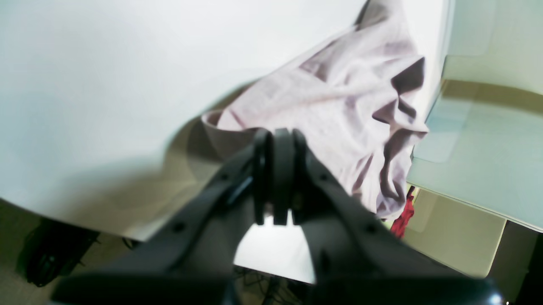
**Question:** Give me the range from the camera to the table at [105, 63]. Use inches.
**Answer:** 4.2 in

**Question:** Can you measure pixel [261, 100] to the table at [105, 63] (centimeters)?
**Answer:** 8.5 cm

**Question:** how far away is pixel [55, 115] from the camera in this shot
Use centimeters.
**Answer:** 9.9 cm

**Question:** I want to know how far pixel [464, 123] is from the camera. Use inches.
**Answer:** 31.8 in

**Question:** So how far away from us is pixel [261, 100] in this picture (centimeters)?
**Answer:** 15.5 cm

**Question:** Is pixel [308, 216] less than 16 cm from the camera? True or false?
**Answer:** True

